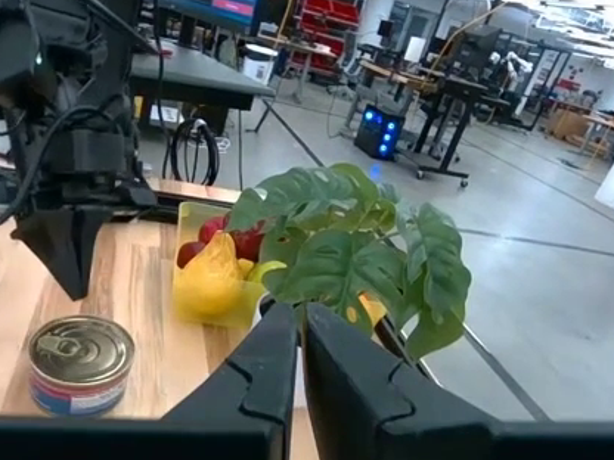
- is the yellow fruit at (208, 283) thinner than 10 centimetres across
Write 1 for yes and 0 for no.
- 1
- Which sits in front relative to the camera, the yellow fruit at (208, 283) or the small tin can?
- I'd say the small tin can.
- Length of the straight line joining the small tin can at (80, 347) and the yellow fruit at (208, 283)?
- ~17.1 centimetres
